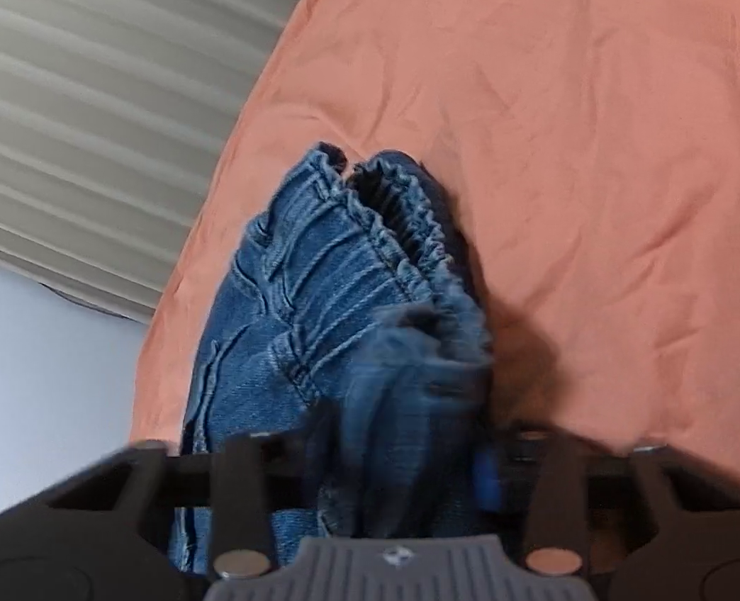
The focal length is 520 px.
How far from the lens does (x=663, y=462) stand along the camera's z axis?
0.255 ft

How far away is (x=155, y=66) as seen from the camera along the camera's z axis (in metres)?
1.210

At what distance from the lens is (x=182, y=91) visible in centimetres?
126.3

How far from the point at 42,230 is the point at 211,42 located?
0.792m

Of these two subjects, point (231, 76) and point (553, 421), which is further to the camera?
point (231, 76)

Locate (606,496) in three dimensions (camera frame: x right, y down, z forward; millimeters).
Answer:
(40, 34, 80)

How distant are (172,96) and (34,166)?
49.4 cm

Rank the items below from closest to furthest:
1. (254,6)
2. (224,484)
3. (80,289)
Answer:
(224,484) → (254,6) → (80,289)

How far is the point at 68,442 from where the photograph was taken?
4.219ft

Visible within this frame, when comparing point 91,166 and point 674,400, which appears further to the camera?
point 91,166

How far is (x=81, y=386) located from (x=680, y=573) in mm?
1671

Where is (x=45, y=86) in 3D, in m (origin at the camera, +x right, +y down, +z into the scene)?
(-0.915, -0.583, 1.179)

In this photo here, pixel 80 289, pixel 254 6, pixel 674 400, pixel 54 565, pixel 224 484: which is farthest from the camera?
pixel 80 289

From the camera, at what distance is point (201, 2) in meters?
1.132

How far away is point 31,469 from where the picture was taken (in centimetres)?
116.6

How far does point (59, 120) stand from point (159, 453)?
1.526m

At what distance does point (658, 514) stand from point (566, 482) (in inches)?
0.65

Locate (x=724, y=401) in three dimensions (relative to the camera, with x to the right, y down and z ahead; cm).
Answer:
(7.5, 2.2, 9.2)

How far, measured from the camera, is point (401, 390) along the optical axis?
113mm

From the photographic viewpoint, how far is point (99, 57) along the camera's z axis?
3.834ft

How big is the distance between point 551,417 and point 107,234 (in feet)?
5.236

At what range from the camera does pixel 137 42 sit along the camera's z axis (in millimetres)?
1164

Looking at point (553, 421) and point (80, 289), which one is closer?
point (553, 421)
